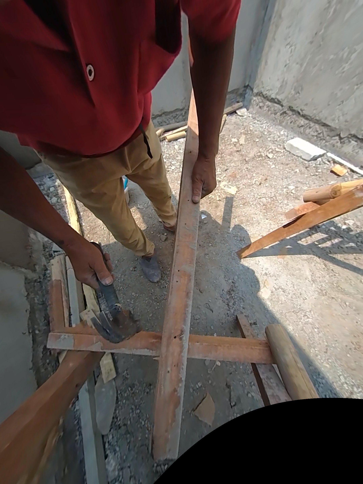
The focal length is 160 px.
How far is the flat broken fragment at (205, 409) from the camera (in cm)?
74.4
